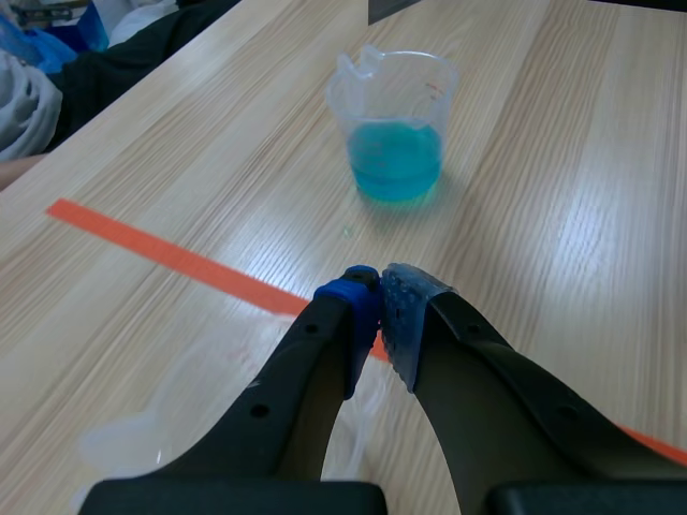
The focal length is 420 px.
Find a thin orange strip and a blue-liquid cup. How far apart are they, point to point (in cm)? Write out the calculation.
Thin orange strip: pixel (179, 260), depth ≈ 33.1 cm
Blue-liquid cup: pixel (390, 102), depth ≈ 35.4 cm
Offset in the image plane ≈ 21.4 cm
Depth offset = 35.4 − 33.1 = 2.3 cm
Distance = √(offset in the image plane² + depth offset²) = √(21.4² + 2.3²) = 21.5 cm
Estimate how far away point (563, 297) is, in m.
0.29
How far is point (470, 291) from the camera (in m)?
0.30
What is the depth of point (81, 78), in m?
0.74
